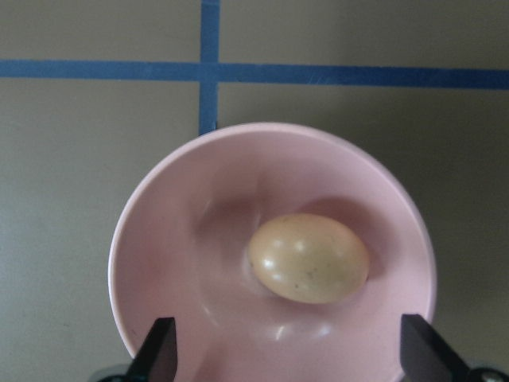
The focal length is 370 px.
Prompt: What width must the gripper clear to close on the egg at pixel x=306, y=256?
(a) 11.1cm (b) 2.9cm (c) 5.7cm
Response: (c)

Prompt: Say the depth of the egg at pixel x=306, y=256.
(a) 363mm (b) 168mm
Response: (b)

